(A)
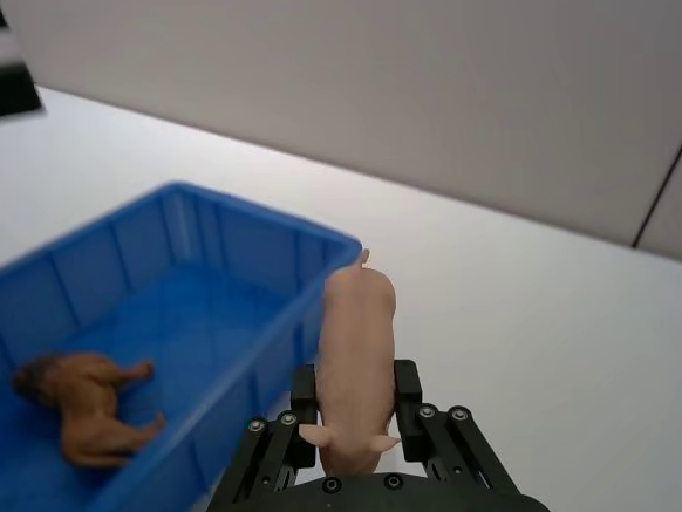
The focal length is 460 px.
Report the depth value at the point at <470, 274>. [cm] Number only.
41.2
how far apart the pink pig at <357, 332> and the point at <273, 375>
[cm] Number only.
11.4
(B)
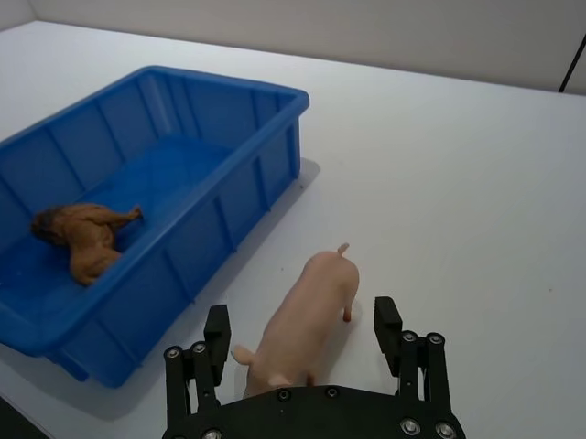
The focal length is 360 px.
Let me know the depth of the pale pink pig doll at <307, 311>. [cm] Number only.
16.7
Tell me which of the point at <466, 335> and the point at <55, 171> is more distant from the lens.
point at <55, 171>
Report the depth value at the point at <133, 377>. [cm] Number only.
20.3
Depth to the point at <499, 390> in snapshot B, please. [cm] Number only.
18.4
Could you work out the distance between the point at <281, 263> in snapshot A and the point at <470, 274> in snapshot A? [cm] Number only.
17.1
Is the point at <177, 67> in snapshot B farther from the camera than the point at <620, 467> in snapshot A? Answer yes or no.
Yes.
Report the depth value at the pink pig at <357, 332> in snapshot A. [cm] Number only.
16.9
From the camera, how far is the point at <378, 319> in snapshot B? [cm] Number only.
16.8
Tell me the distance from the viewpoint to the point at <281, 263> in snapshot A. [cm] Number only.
35.5
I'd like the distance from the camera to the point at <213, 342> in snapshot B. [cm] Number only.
15.5
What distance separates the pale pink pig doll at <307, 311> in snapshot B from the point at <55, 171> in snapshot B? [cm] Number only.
24.4
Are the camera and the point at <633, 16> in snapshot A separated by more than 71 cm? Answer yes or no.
No.
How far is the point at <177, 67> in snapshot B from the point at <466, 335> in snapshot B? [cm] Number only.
50.9
